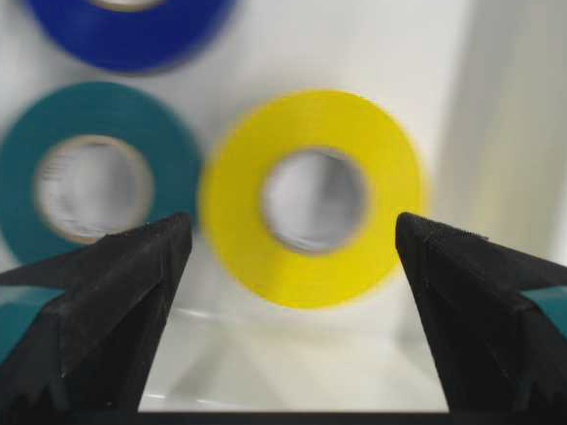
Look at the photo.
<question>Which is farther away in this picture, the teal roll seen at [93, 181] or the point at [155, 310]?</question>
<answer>the teal roll seen at [93, 181]</answer>
